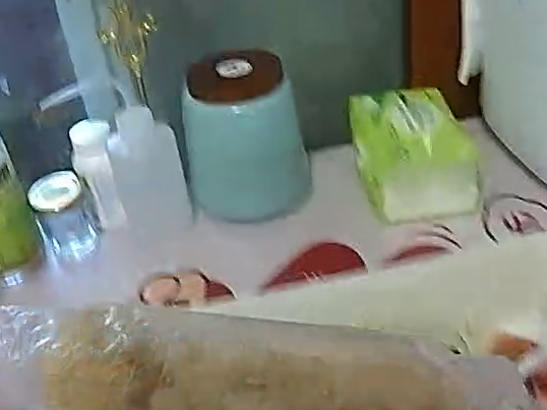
* **the green tissue pack width estimate (m):** 0.110
* **the teal canister longest dimension (m):** 0.158
* **object width the teal canister (m):** 0.102
